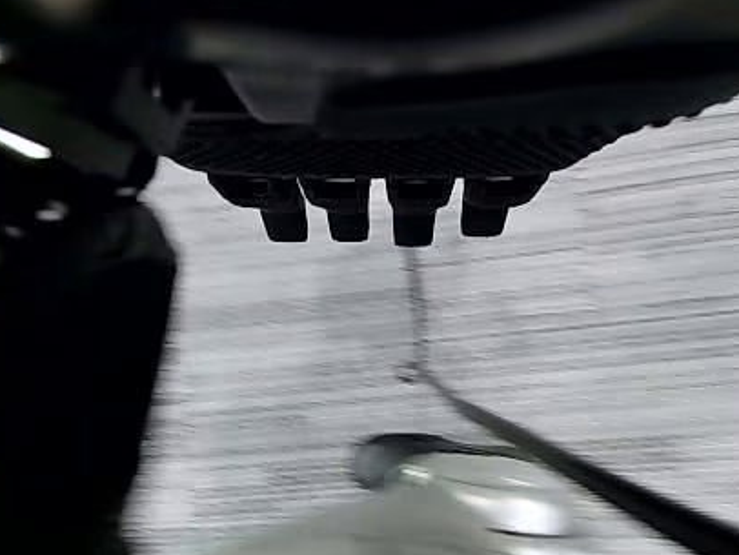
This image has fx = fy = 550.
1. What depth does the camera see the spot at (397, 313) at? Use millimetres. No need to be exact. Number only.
653
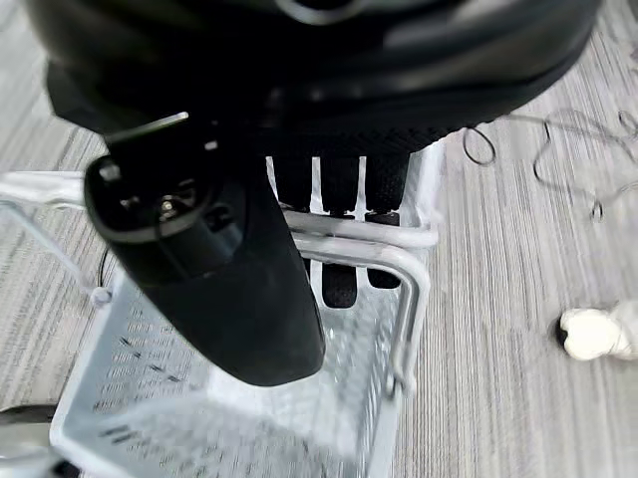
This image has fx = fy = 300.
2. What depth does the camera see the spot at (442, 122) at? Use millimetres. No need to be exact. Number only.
61
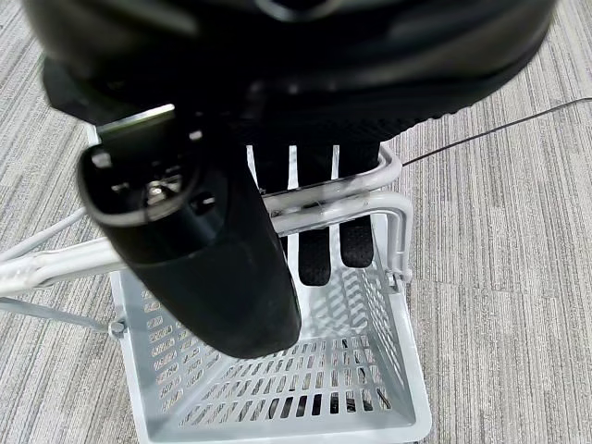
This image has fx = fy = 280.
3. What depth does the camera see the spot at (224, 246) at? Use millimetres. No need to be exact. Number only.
63
